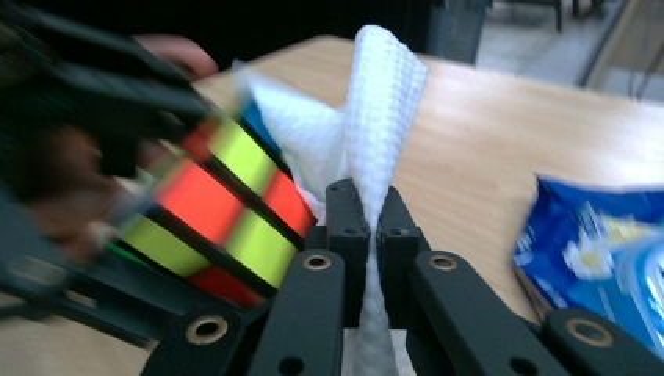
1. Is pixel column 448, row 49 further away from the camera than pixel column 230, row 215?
Yes.
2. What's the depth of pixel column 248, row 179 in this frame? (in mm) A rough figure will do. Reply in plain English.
From the lens, pixel column 248, row 179 is about 120 mm away.
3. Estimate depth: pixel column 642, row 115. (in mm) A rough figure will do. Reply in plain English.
The picture puts pixel column 642, row 115 at a depth of 361 mm.
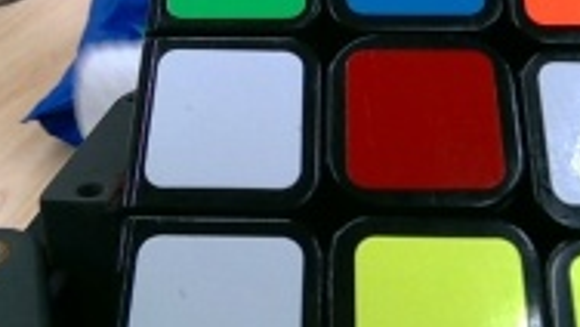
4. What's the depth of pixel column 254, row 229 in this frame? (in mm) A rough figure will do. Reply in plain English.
From the lens, pixel column 254, row 229 is about 73 mm away.
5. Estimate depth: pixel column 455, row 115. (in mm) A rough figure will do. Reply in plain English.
The picture puts pixel column 455, row 115 at a depth of 75 mm.
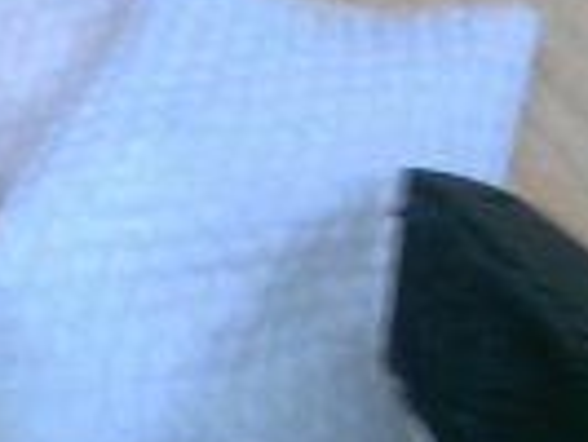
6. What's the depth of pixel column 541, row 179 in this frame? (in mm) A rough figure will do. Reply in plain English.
From the lens, pixel column 541, row 179 is about 138 mm away.
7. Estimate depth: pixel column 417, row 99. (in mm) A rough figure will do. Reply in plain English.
The picture puts pixel column 417, row 99 at a depth of 132 mm.
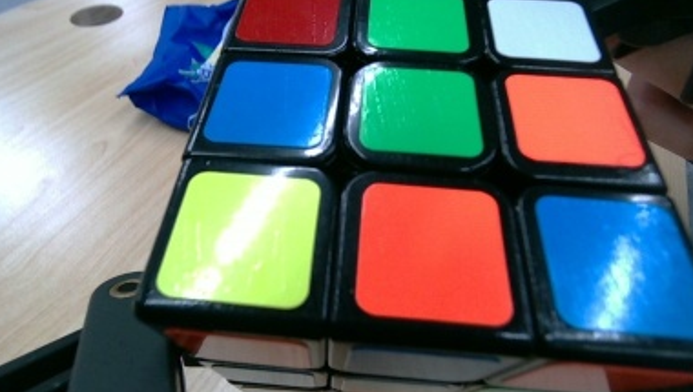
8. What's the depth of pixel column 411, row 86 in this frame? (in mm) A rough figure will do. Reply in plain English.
From the lens, pixel column 411, row 86 is about 67 mm away.
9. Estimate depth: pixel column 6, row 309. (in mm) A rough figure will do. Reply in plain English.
The picture puts pixel column 6, row 309 at a depth of 182 mm.
